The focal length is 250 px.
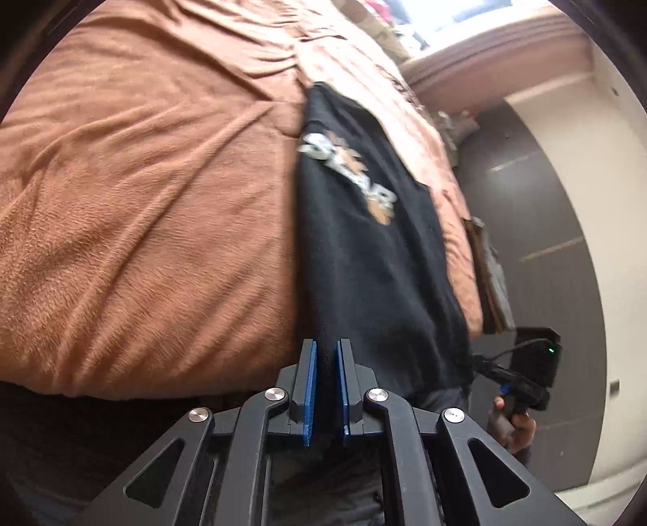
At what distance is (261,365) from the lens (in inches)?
5.05

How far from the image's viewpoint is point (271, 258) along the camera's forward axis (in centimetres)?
14.0

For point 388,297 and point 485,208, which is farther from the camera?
point 485,208

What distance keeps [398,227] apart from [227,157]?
0.169 metres

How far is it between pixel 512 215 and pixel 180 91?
1.789 m

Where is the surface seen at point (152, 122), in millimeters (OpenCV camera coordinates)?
(-101, -92, 97)

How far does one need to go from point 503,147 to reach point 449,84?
0.631 meters

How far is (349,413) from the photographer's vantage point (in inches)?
2.76

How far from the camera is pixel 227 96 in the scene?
144 mm

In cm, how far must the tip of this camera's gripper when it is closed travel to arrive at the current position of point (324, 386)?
2.6

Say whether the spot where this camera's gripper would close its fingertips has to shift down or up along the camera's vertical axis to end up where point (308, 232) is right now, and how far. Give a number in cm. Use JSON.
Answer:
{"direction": "up", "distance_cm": 6.4}

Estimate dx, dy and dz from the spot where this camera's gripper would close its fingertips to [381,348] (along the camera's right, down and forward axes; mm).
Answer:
(41, 15, 42)

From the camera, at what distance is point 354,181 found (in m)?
0.197

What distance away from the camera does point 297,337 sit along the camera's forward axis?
14.2 centimetres

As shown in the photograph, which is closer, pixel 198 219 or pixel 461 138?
pixel 198 219

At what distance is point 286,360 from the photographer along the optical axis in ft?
0.453

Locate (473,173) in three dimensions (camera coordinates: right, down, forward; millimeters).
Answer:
(1100, -785, 1475)

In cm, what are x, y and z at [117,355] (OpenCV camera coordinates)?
(-8.6, 3.1, 7.3)

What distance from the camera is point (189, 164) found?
11.5cm

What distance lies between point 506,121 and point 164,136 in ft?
7.344

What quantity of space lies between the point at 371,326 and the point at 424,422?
10.3cm

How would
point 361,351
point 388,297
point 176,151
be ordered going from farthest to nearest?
point 388,297 > point 361,351 > point 176,151

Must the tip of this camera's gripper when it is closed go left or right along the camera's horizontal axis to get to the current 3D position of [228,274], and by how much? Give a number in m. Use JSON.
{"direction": "left", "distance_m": 0.049}

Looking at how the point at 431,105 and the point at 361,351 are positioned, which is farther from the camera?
the point at 431,105

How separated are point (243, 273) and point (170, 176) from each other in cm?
6.8

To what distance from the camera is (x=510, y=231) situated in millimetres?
1264

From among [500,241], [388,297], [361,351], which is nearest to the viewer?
[361,351]
